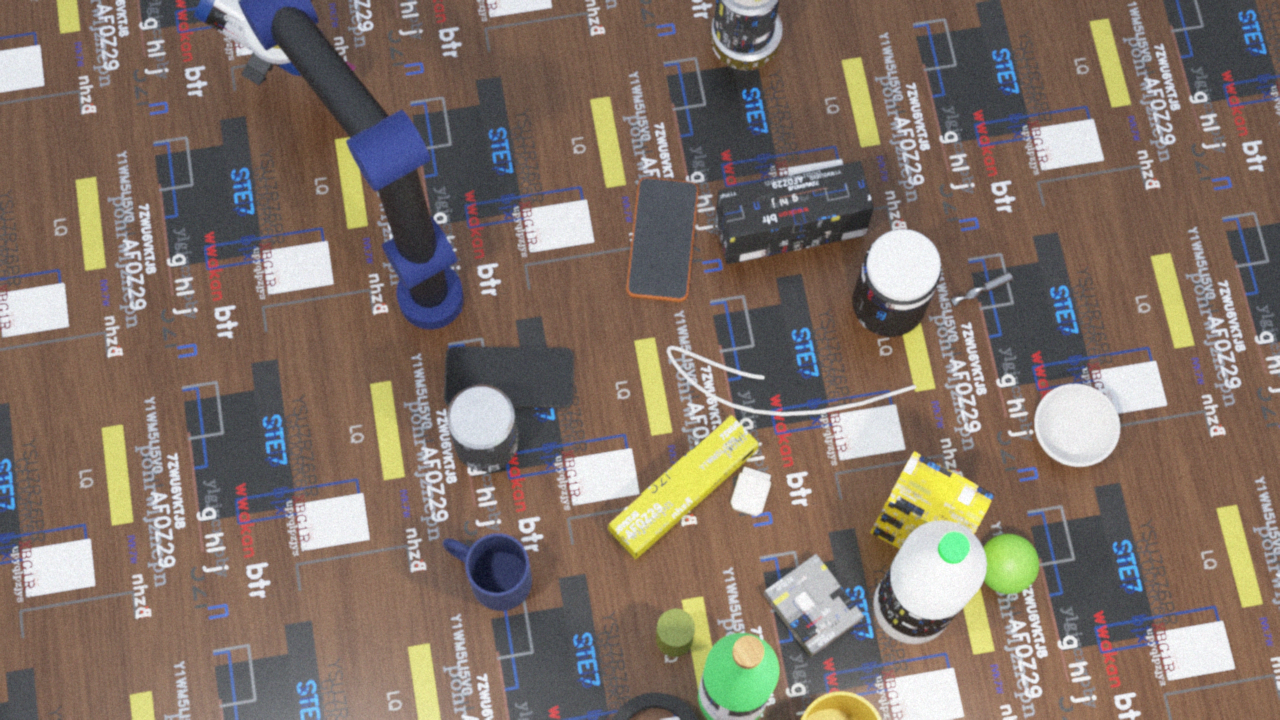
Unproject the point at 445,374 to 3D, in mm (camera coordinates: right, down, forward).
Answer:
(-225, 17, 2460)

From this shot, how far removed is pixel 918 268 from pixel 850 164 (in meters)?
0.166

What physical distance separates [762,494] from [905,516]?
199 mm

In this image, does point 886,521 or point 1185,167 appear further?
point 1185,167

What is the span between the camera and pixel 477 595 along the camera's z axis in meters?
2.351

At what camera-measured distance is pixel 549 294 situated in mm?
2498

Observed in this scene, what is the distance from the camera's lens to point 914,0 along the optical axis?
8.583 ft

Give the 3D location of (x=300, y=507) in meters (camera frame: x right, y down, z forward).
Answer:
(-0.386, 0.168, 2.420)

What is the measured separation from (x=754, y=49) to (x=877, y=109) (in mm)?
168

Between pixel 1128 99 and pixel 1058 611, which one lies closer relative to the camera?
pixel 1058 611

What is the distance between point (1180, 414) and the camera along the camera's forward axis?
8.084 feet

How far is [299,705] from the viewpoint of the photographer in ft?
7.722

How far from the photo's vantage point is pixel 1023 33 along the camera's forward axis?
102.55 inches

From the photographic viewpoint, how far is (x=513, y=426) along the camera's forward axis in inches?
92.46

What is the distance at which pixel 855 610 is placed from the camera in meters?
2.365

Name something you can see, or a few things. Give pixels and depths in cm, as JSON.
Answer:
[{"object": "jar", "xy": [896, 283], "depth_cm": 235.8}, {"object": "mug", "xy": [495, 569], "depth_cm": 239.7}]

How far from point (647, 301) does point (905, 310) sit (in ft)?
1.013
